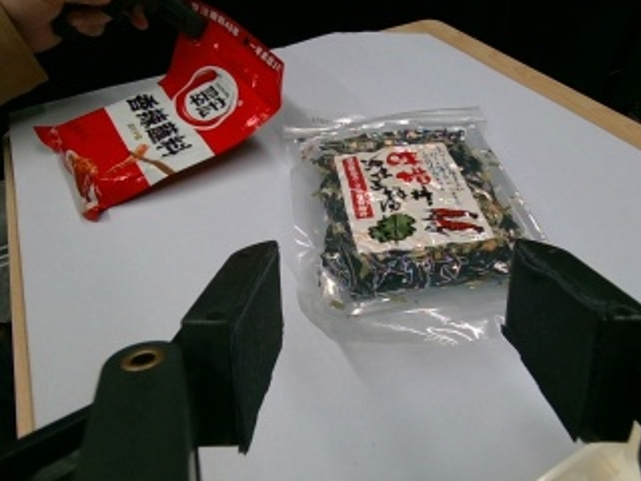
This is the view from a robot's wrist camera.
Query: the depth at point (543, 71)? Reply in plain English.
Result: That's 57.4 inches.
Query: quick check: point (425, 183) or point (139, 325) closer to cam? Reply in plain English.
Result: Closer: point (139, 325)
Query: What distance is there between point (389, 319) and point (373, 135)? Reply in plain English.
Result: Roughly 7.8 inches.
Query: In this picture, how far from the camera is point (337, 423)? Reply in plain English.
Result: Its depth is about 9.2 inches.
Query: Let me know how far beyond point (389, 319) point (373, 135) sits along the viewing direction. Reply in plain English.
Result: By about 5.4 inches.
Query: Give me the range from the camera to point (47, 221). Reply in plain English.
Result: Somewhere near 14.5 inches.
